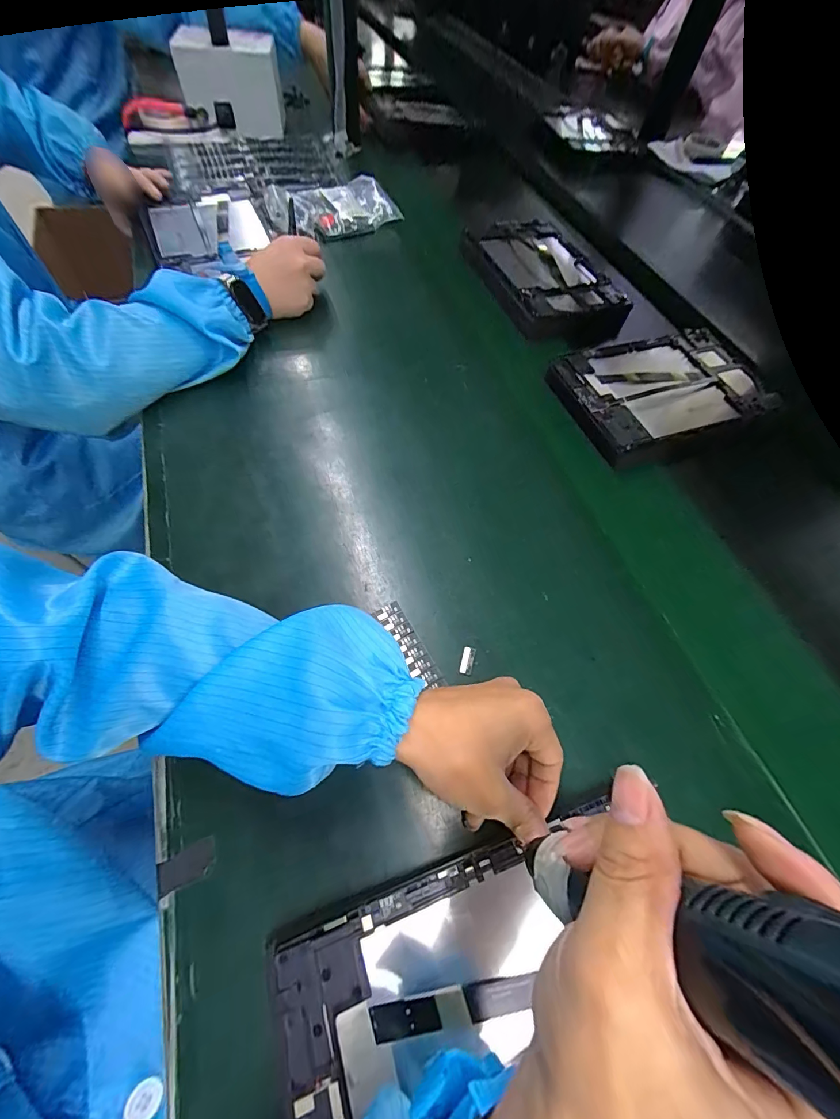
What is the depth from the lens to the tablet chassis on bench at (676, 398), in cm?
46.2
